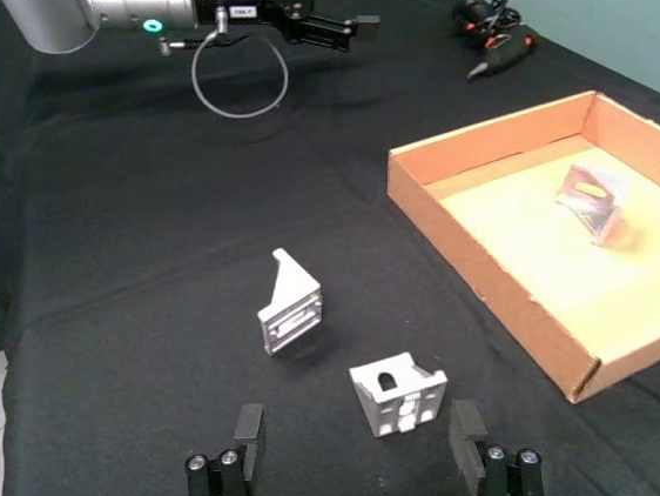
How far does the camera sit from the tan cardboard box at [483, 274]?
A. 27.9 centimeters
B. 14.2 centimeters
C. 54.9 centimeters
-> A
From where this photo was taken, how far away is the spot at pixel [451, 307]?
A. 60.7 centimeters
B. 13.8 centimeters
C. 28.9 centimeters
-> C
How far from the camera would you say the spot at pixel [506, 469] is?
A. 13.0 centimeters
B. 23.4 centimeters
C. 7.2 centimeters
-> A
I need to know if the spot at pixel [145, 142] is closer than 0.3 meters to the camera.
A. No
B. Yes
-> A
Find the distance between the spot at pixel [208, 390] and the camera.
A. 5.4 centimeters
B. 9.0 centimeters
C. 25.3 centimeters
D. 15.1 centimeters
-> C
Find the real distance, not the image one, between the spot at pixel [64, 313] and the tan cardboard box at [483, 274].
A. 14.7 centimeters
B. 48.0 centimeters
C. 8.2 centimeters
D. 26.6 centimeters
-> D
